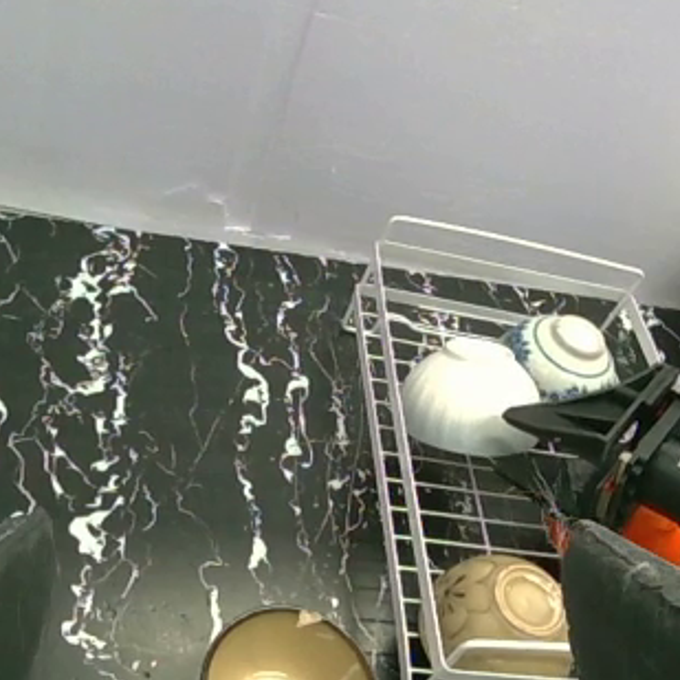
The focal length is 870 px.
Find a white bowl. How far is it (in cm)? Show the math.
Pixel: (456, 395)
Edge pixels: (401, 398), (538, 398)
Size in pixels = 538 - 401 = 137 px
Actual size ~ 10.6 cm
Distance = focal length * actual size / size in pixels = 870 * 10.6 / 137 = 67.3 cm
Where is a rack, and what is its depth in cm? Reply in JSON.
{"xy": [452, 509], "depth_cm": 73.2}
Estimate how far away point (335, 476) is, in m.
0.721
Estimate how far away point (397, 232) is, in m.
0.903
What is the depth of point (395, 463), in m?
0.746
